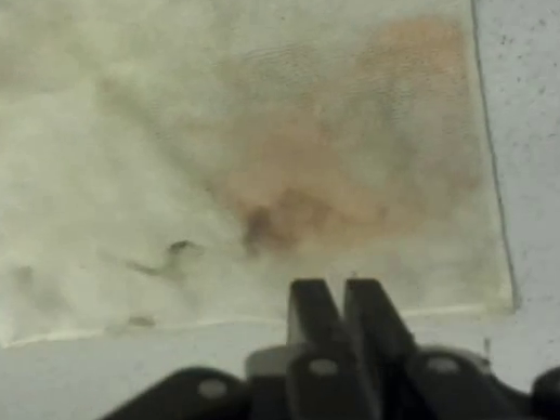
What's the camera depth reading for point x=545, y=402?
0.126 meters
What depth does the camera see point x=250, y=108 at?
0.352 meters
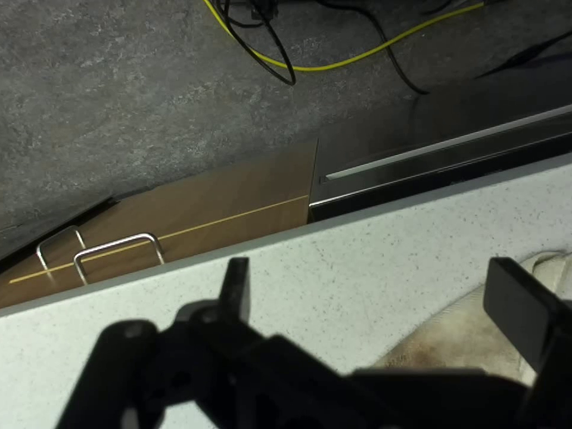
What's the camera depth reading for point x=343, y=97?
1.220 meters
What depth does the camera see point x=384, y=22 at?
1.135 meters
